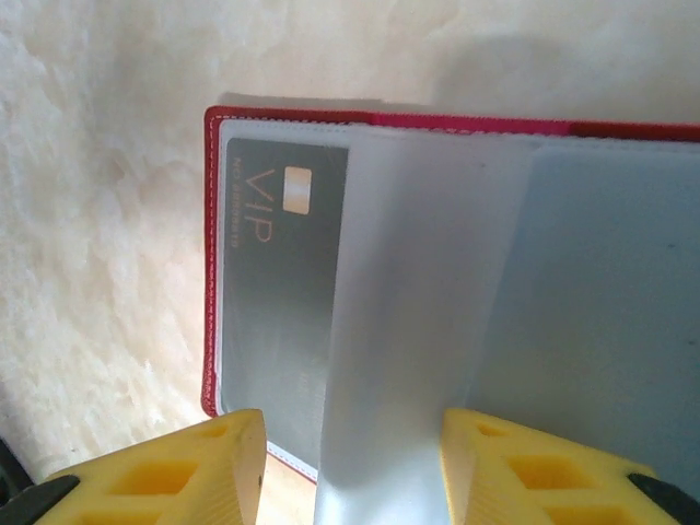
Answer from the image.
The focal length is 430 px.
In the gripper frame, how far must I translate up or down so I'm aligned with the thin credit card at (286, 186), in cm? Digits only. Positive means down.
-4.2
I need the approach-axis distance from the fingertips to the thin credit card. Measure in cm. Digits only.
4.2
